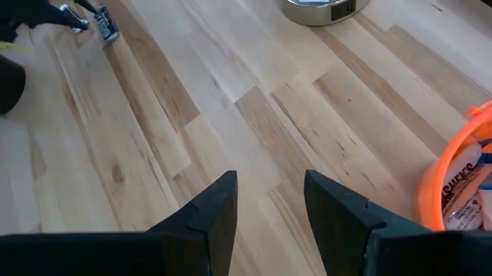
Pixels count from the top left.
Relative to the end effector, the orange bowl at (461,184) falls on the right.
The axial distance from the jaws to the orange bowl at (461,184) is 7.8 cm.
